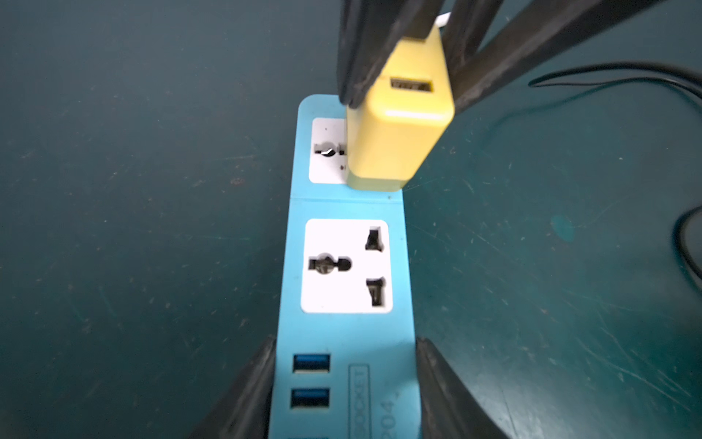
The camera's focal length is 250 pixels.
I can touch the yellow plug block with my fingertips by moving 0.6 in to the right, 3.2 in up and 0.3 in forward.
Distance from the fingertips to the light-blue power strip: 0.8 in.
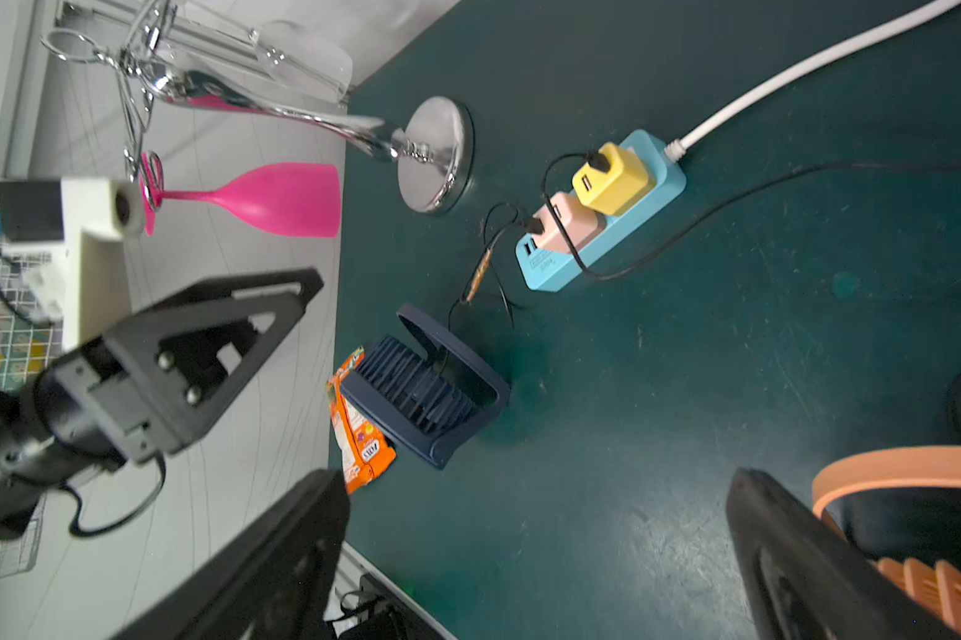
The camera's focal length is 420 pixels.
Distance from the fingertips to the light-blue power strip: 11.1 in.
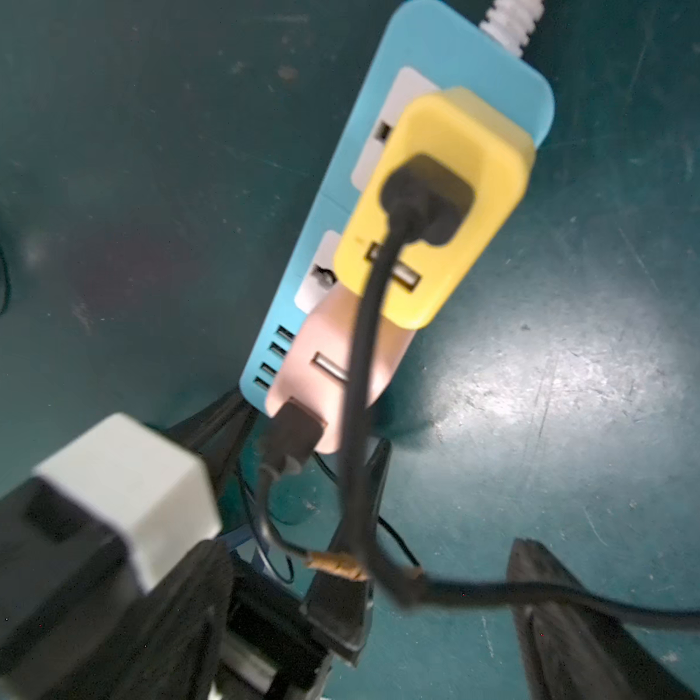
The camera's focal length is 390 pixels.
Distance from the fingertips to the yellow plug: 3.8 in.
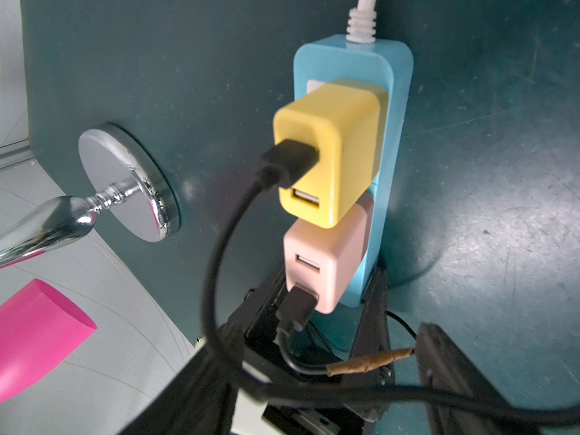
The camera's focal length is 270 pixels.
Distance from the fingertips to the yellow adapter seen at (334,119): 2.9 in.
